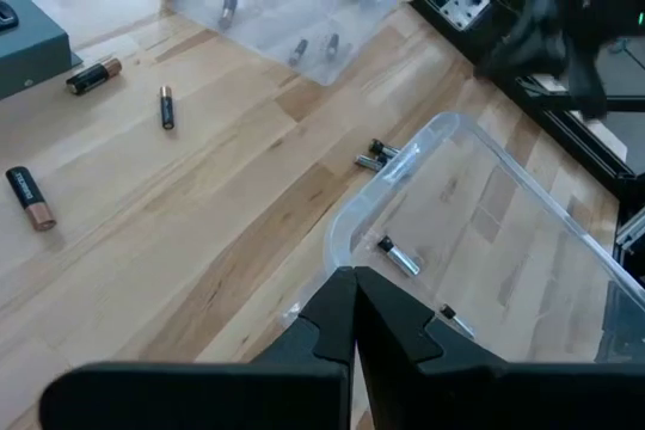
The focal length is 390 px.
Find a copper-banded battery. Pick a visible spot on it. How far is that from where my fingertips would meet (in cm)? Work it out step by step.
Where the fingertips would meet: at (358, 285), depth: about 11.0 cm
Copper-banded battery: at (24, 185), depth: about 27.5 cm
Forward = object depth - fingertip depth = 27.5 - 11.0 = 16.5 cm
Right of the fingertips: about -22.5 cm
Down from the fingertips: about -4.2 cm
Total distance = sqrt(forward^2 + right^2 + down^2) = sqrt(16.5^2 + (-22.5)^2 + (-4.2)^2) = 28.2 cm
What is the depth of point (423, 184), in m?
0.47
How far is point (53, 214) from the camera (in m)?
0.29
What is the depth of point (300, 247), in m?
0.36
